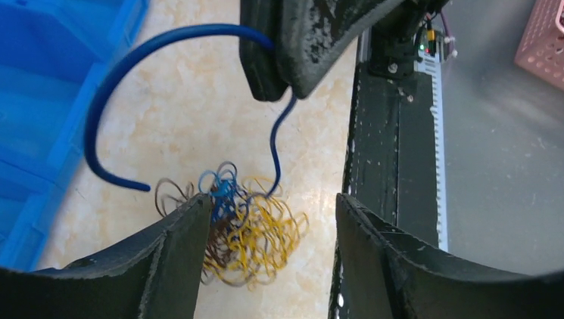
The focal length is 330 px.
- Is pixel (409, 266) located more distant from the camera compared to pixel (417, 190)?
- no
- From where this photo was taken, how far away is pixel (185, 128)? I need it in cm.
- 39.6 centimeters
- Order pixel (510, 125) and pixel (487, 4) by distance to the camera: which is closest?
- pixel (510, 125)
